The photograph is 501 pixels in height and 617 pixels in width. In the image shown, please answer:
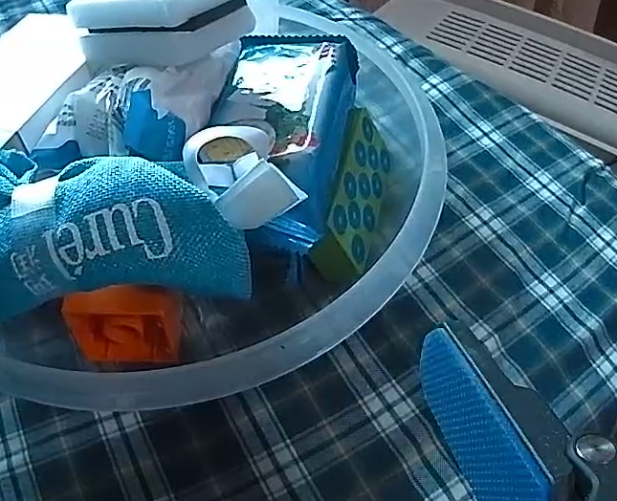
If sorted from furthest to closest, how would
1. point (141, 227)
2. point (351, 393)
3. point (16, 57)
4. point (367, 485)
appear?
point (16, 57), point (351, 393), point (367, 485), point (141, 227)

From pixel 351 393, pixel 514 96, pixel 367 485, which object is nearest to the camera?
pixel 367 485

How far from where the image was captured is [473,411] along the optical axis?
98mm

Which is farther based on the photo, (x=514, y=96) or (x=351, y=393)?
(x=514, y=96)

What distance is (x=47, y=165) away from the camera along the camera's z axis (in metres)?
0.192

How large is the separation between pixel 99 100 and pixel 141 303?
77 mm

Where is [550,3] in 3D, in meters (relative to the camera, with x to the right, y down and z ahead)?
(0.538, -0.496, 1.108)

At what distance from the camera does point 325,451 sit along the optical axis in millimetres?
174

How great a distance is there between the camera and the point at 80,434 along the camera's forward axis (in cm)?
17.2

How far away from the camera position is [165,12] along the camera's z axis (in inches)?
7.17

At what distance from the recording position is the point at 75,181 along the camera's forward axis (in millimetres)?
143

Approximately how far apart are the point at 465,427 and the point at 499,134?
7.74 inches

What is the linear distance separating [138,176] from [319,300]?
91 mm

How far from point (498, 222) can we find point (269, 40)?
12.0 centimetres

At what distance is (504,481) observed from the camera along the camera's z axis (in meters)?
0.085

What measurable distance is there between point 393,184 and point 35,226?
14.1 cm

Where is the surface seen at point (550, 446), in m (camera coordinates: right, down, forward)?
(0.038, 0.031, 0.083)

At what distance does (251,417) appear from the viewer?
0.593ft

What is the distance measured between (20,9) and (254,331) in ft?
1.030

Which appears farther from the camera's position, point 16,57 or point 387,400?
point 16,57

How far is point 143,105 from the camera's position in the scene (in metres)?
0.173

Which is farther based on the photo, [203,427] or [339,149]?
[339,149]

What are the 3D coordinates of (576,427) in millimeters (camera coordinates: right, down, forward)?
(89, 60, 175)
